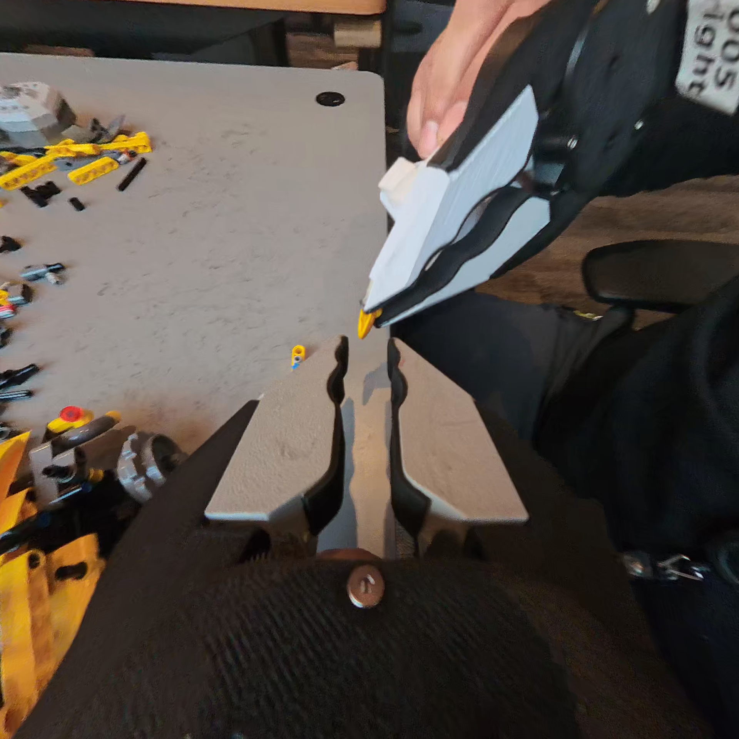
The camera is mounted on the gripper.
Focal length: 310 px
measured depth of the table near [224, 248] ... 0.250 metres
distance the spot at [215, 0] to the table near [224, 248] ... 0.335 metres
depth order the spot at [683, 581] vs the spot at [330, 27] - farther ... the spot at [330, 27]
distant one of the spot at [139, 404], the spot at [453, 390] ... the spot at [139, 404]
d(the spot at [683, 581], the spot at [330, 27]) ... 0.644 metres
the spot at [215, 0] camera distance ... 0.347 metres
